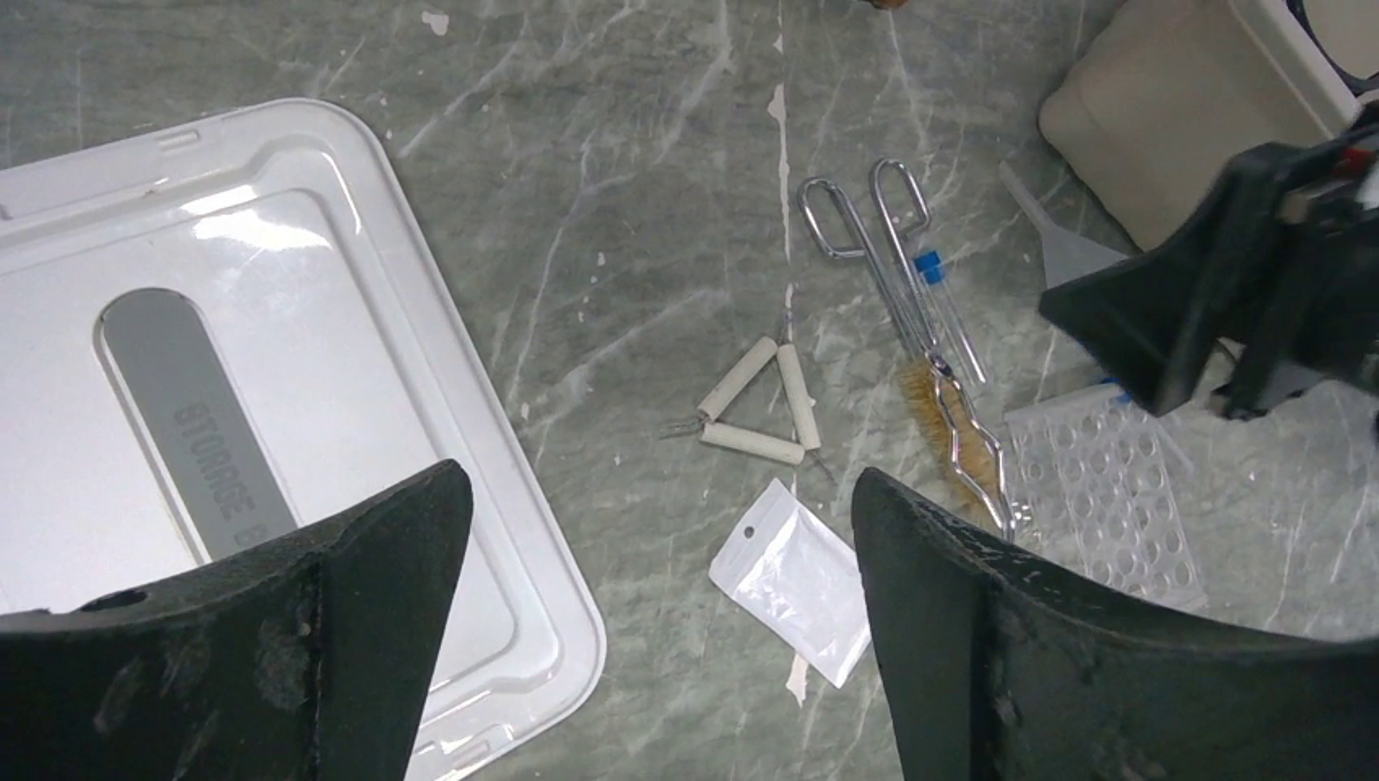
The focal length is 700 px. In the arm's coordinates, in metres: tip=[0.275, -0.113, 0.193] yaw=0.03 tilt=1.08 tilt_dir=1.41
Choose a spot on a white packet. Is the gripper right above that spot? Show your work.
White packet: pixel (783, 568)
Spot straight below the gripper: (546, 492)
Gap right in the image ≈ 0.117 m
Gap up in the image ≈ -0.036 m
Image right, in the arm's axes = (cos(yaw), sin(yaw)) = (cos(0.03), sin(0.03)) = (1.000, 0.030)
Image up, in the arm's axes = (-sin(yaw), cos(yaw)) = (-0.030, 1.000)
Move = gap right × image right + gap up × image up = 0.117 × (1.000, 0.030) + (-0.036) × (-0.030, 1.000) = (0.118, -0.032) m
New position = tip + move = (0.275, -0.113) + (0.118, -0.032) = (0.393, -0.145) m
Distance to move = √(0.118² + (-0.032)²) = 0.122 m
Lined up (within 0.02 m)? 0.122 ≥ 0.02, so no
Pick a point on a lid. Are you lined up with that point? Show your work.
Lid: pixel (221, 277)
Spot straight below the gripper: (546, 492)
Gap right in the image ≈ -0.134 m
Gap up in the image ≈ 0.084 m
Image right, in the arm's axes = (cos(yaw), sin(yaw)) = (cos(0.03), sin(0.03)) = (1.000, 0.030)
Image up, in the arm's axes = (-sin(yaw), cos(yaw)) = (-0.030, 1.000)
Move = gap right × image right + gap up × image up = -0.134 × (1.000, 0.030) + 0.084 × (-0.030, 1.000) = (-0.137, 0.080) m
New position = tip + move = (0.275, -0.113) + (-0.137, 0.080) = (0.138, -0.033) m
Distance to move = √((-0.137)² + 0.080²) = 0.159 m
Lined up (within 0.02 m)? 0.159 ≥ 0.02, so no
